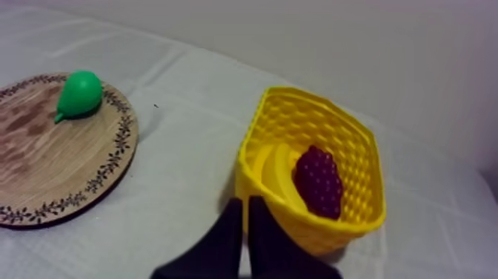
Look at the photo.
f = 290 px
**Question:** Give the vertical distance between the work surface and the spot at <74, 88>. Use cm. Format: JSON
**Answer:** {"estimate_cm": 5.1}

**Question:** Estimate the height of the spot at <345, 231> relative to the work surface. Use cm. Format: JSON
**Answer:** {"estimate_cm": 9.6}

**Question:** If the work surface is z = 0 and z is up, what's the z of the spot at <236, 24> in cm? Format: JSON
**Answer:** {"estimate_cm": 8.0}

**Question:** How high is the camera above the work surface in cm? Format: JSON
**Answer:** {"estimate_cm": 30.3}

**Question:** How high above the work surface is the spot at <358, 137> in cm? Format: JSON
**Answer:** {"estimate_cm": 8.3}

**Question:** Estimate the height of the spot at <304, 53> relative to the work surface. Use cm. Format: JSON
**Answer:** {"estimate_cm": 7.2}

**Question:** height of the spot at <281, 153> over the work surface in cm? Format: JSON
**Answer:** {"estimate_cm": 2.1}

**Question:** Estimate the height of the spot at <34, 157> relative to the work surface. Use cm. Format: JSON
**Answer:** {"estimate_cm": 0.0}

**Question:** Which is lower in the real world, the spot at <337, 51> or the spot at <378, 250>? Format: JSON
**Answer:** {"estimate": "spot at <378, 250>"}

